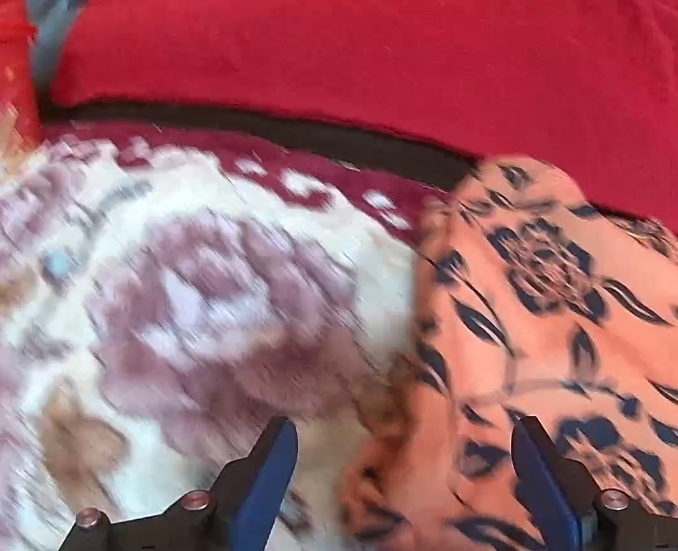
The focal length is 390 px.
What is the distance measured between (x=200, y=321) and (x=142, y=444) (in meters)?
0.06

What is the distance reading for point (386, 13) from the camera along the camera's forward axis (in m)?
0.28

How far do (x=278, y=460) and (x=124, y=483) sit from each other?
0.08m

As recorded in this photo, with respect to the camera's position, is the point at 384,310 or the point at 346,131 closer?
the point at 384,310

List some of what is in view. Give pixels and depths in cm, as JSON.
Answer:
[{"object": "red towel", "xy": [467, 11], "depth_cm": 27.1}]

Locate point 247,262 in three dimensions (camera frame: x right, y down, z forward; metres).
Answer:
(-0.049, -0.007, 0.204)

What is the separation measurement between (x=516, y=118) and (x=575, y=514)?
307 millimetres

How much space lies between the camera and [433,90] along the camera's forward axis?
0.29 metres

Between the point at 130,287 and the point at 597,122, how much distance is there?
0.36 m

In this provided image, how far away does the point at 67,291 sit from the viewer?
17.4 centimetres

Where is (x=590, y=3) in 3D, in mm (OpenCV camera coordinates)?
(214, -266, 244)

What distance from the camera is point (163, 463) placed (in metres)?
0.13

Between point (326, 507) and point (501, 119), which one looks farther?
point (501, 119)

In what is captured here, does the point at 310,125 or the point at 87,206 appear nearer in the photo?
the point at 87,206

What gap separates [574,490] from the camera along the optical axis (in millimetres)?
64

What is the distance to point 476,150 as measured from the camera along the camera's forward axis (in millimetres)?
297

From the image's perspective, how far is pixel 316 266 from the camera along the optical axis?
0.21 m

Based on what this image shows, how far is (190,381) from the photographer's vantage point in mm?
156
